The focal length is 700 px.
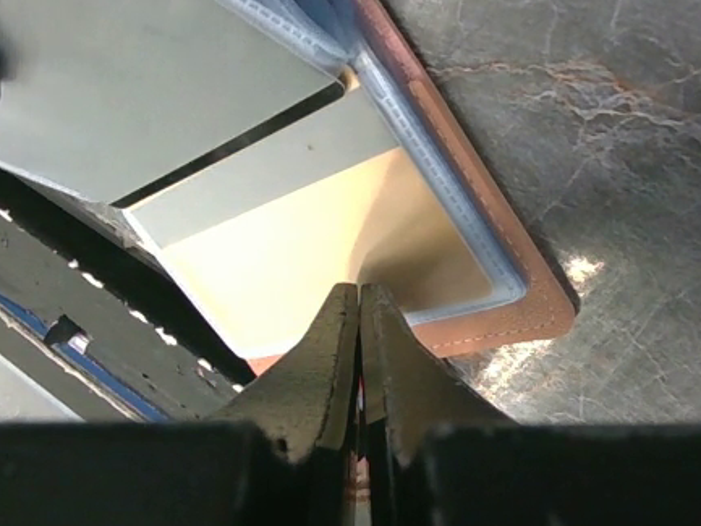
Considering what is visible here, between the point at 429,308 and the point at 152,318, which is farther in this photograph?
the point at 152,318

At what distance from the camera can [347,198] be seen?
13.7 centimetres

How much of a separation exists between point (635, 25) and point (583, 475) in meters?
0.083

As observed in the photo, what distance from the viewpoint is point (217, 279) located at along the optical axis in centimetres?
17.7

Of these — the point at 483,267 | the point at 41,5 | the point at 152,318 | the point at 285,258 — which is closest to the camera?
the point at 41,5

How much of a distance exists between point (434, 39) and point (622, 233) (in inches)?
1.82

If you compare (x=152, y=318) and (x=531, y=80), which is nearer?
(x=531, y=80)

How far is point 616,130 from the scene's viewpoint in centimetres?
10.8

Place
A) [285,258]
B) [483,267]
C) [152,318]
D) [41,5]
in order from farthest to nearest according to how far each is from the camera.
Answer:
[152,318]
[285,258]
[483,267]
[41,5]

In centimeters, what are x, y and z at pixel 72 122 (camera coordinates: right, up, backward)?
(-5.5, 2.8, -13.9)

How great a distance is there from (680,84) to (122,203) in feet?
0.427

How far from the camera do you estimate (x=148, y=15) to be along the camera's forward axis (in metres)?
0.110

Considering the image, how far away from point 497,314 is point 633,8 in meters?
0.066

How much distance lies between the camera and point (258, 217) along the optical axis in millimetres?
153

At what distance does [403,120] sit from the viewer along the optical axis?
4.77 inches

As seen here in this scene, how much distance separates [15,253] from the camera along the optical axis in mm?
262

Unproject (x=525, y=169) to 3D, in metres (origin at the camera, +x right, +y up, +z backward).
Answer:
(0.031, 0.017, -0.121)

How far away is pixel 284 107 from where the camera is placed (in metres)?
0.128

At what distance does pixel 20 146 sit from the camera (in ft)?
0.486

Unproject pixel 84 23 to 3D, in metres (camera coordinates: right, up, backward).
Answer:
(-0.043, 0.039, -0.112)

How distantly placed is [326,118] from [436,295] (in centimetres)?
4.3

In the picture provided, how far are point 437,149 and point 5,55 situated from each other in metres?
0.077
